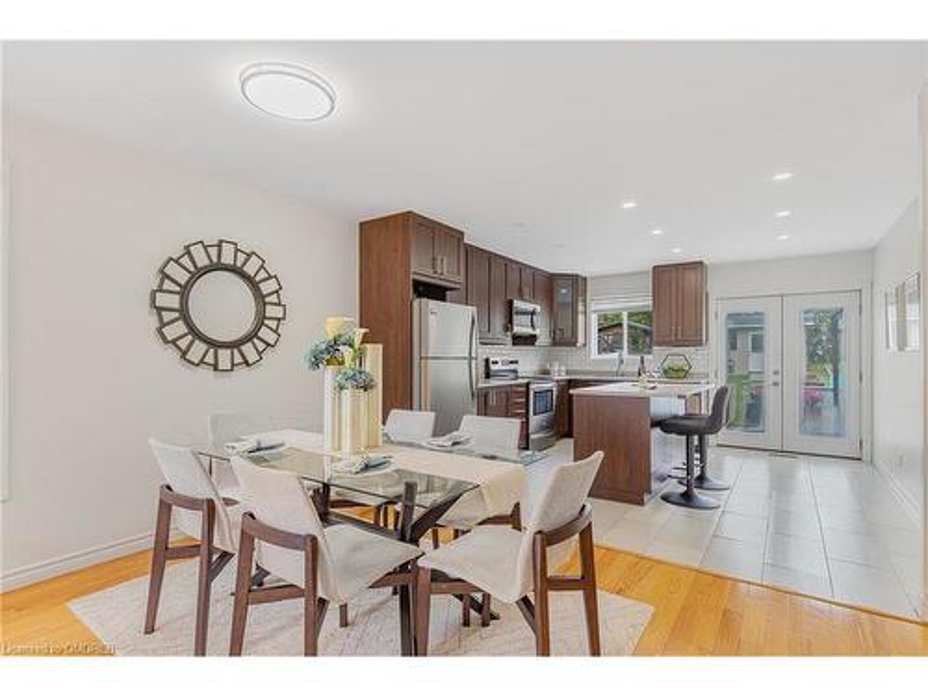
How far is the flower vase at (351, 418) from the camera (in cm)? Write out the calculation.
Endpoints: (352, 389), (353, 455)
Actual span ≈ 32.0 cm
Span in pixels = √((353 - 352)² + (455 - 389)²) = 66 px
Focal length ≈ 460 px
Depth = focal length · actual span / span in pixels = 460 · 32.0 / 66 = 223.0 cm
